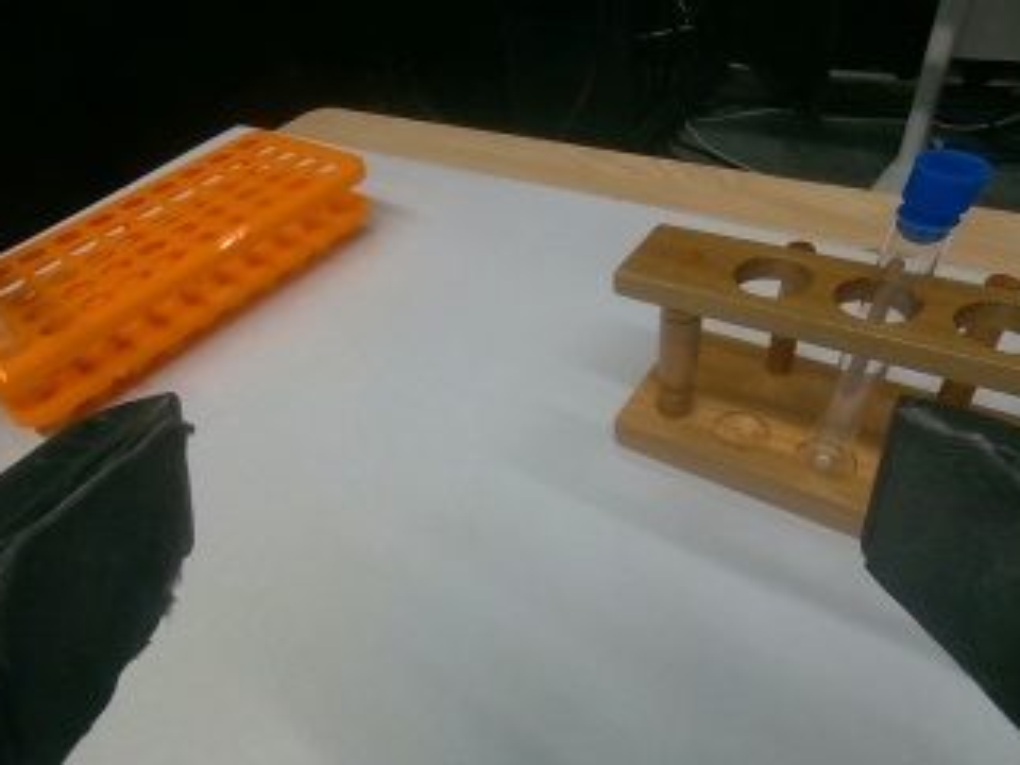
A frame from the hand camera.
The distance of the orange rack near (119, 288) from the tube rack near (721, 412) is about 29.8 cm.
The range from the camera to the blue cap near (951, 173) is 16.8 cm.
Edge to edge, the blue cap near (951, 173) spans 1.6 cm.
